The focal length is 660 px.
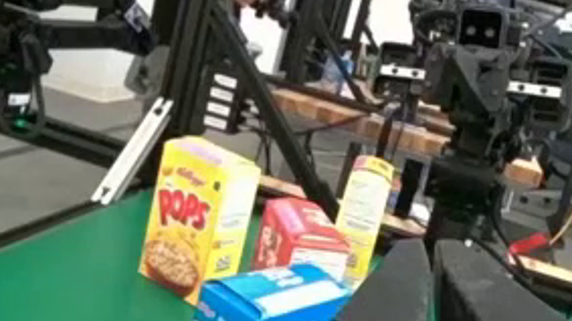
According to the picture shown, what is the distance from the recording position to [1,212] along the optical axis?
0.750 meters

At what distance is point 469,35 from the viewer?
61.7 cm

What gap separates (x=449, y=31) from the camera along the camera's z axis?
2.063 ft

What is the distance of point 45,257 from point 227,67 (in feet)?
1.136

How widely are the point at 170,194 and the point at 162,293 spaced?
8.3cm

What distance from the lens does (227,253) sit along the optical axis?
21.86 inches

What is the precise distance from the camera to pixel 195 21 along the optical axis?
32.52 inches

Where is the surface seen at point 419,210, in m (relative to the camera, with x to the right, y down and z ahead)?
(0.182, 0.068, 0.873)

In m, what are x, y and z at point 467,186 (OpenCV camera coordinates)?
(0.205, 0.029, 0.718)

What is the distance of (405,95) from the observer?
0.633 meters

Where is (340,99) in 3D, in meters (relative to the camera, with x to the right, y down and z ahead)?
(0.164, -0.175, 1.908)

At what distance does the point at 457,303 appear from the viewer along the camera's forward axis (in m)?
0.083

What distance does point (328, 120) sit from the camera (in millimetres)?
1846

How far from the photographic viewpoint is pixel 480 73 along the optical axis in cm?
56.1

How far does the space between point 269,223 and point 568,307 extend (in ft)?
1.447
